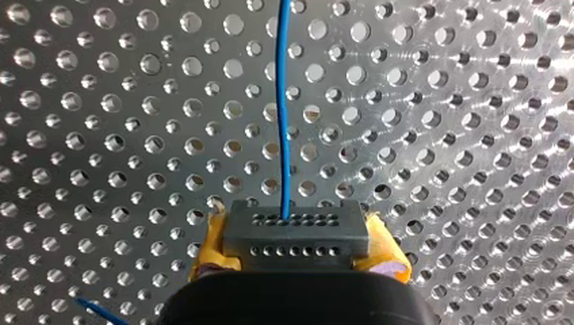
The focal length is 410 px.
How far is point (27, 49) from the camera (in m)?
0.196
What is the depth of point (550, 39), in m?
0.196
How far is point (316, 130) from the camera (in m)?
0.209
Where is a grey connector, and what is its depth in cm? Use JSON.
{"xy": [298, 226], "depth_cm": 12.4}
